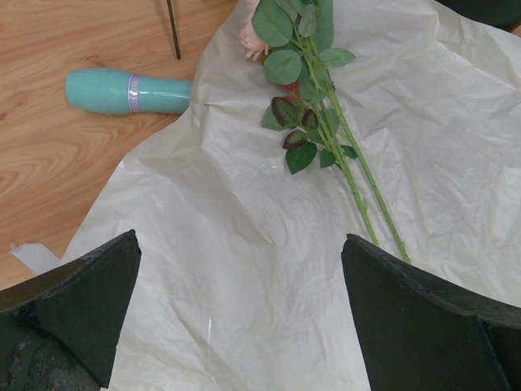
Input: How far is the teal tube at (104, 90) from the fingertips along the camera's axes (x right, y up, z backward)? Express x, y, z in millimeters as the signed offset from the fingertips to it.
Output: (-131, 121, -184)
